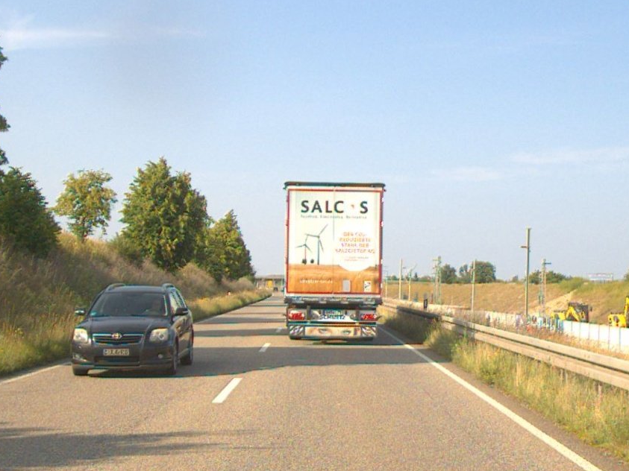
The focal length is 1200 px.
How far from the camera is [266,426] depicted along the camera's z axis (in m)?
13.2

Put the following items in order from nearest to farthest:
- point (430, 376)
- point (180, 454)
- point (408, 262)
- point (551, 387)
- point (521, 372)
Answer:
point (180, 454) → point (551, 387) → point (521, 372) → point (430, 376) → point (408, 262)

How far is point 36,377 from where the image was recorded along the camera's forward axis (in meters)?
20.4

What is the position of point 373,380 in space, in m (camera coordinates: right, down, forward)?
(0.97, 2.26, 19.67)

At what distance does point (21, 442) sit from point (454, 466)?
14.4 ft

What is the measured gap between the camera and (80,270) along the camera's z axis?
52028 millimetres

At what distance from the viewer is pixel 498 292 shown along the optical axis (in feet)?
87.3

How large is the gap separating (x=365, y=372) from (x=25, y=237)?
29591mm

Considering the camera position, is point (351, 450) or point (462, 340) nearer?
point (351, 450)

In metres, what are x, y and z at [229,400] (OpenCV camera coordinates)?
(-1.14, 2.13, 16.21)

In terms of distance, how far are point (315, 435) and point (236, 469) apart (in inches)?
94.3

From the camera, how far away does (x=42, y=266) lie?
154 feet

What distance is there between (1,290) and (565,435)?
27251mm

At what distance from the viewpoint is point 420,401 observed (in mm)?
16272

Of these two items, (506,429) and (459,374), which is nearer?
(506,429)

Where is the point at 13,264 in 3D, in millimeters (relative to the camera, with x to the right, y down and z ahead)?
(-10725, 995, 43463)

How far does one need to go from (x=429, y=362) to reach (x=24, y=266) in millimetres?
23610

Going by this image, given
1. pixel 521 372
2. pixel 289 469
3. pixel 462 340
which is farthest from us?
pixel 462 340

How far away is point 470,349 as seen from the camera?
23910 mm

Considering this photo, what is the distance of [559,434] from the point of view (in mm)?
12544

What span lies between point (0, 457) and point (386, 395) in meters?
7.33

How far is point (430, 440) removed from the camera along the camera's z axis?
40.0ft

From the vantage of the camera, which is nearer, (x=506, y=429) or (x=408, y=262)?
(x=506, y=429)
